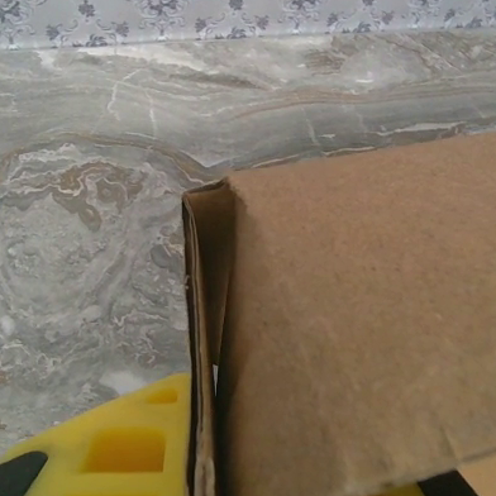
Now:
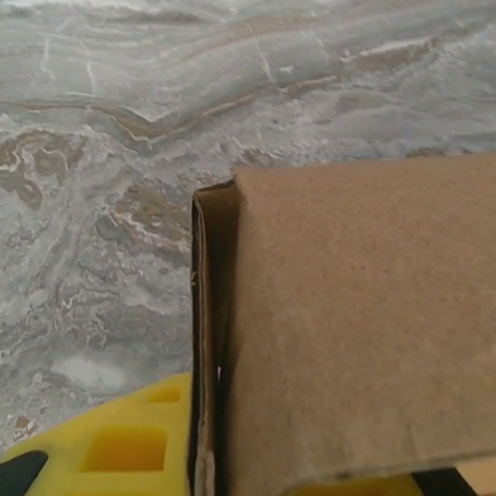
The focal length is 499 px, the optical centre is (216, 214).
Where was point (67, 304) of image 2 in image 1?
[119, 321]
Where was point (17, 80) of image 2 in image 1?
[85, 116]
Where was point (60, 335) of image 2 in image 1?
[110, 350]
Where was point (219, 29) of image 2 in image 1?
[270, 95]
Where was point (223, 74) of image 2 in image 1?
[272, 133]
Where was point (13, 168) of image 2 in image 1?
[76, 193]
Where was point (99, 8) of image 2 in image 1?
[163, 64]
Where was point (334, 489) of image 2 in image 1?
on the gripper
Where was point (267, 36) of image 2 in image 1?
[312, 105]
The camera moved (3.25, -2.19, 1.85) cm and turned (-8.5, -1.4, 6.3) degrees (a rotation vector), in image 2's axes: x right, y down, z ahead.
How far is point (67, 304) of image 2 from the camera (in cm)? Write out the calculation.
Match in image 1: (119, 321)
Lens distortion: small
With the camera's turn undone = (119, 321) rotated by (8.5, 1.4, -6.3) degrees = (142, 254)
Shift in x = 142 - 67 = 75 px
Pixels from centre = 142 - 216 = -74 px
Depth = (focal length · move right - pixels from centre · move ahead) / shift = (499 · 3.25 - (-74) · 1.85) / 75 = (1621.75 - (-136.9)) / 75 = 1758.65 / 75 = 23.4 cm
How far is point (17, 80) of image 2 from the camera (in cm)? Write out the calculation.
Match in image 1: (85, 116)
Lens distortion: small
With the camera's turn undone = (85, 116) rotated by (8.5, 1.4, -6.3) degrees = (79, 52)
Shift in x = 79 - 17 = 62 px
Pixels from centre = 79 - 216 = -137 px
Depth = (focal length · move right - pixels from centre · move ahead) / shift = (499 · 3.25 - (-137) · 1.85) / 62 = (1621.75 - (-253.45)) / 62 = 1875.2 / 62 = 30.2 cm
